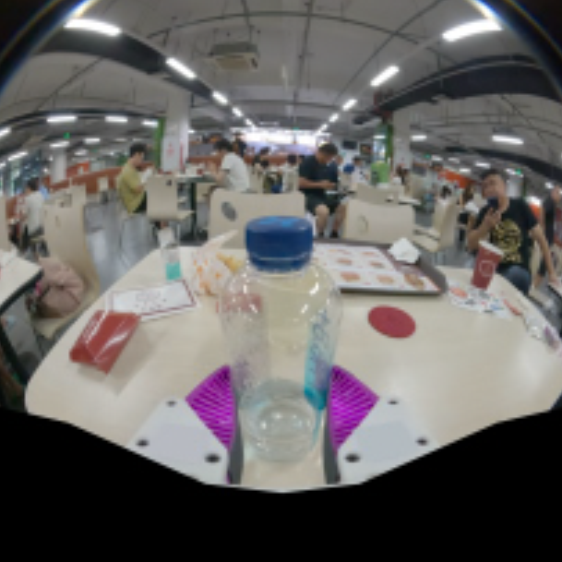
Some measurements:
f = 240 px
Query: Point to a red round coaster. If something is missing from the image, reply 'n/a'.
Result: 391,319
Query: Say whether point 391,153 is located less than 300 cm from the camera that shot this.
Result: No.
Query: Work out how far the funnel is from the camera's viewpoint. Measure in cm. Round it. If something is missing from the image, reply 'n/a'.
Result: n/a
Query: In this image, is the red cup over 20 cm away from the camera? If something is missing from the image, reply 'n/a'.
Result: Yes.
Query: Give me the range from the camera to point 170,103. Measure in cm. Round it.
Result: 472 cm.
